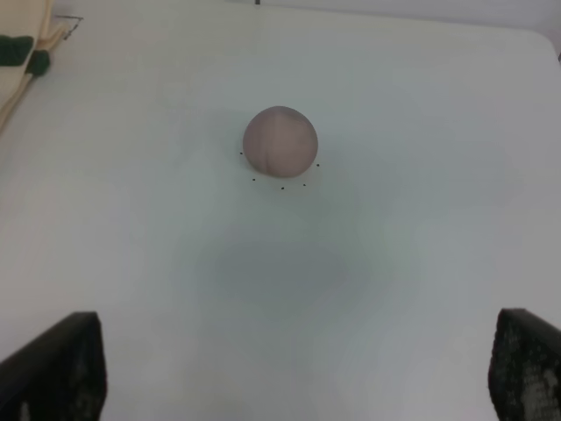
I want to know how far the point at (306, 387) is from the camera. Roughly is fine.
14 inches.

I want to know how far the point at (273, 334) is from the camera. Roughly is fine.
15 inches.

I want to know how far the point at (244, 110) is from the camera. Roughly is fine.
21 inches.

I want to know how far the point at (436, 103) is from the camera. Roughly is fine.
22 inches.

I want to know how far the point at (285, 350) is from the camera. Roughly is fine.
15 inches.

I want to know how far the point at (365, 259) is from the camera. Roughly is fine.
17 inches.

